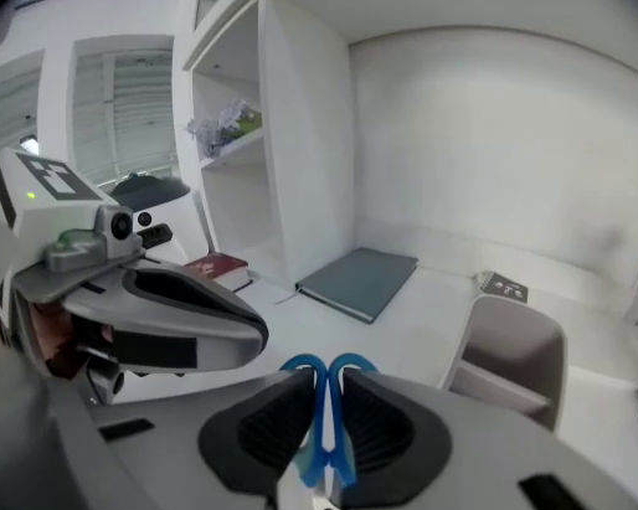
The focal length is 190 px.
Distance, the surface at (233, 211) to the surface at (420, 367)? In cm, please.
51.3 centimeters.
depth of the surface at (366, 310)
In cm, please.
24.7 centimeters.
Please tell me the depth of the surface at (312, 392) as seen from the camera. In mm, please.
93 millimeters.
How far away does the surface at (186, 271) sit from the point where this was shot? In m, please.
0.121 meters.
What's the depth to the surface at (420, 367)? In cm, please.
16.7 centimeters.
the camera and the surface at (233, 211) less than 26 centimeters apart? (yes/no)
No.
